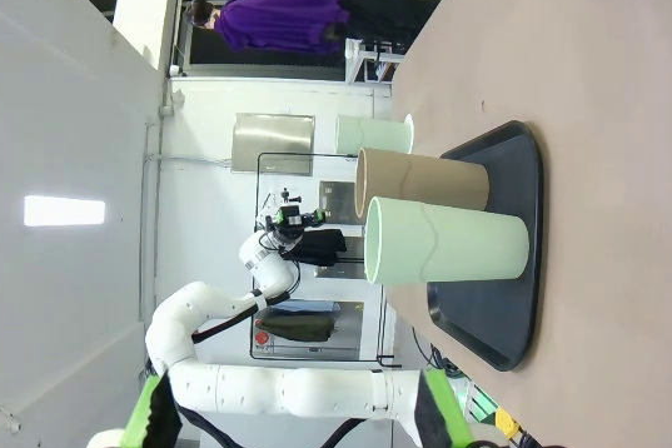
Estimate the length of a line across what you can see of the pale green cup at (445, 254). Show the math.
Physical size ≈ 7.2 cm
Endpoints: (443, 281), (450, 207)
Size in the image = √((450 − 443)² + (281 − 207)²) = 74 px
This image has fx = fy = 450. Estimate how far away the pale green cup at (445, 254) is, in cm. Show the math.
Depth = focal length × physical size / size in the image = 450 × 7.2 / 74 = 43.8 cm
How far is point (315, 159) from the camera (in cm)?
438.6
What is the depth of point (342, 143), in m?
0.92
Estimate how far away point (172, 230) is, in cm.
446.8
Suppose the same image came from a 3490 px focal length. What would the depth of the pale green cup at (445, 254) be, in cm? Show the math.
Depth = focal length × physical size / size in the image = 3490 × 7.2 / 74 = 339.6 cm
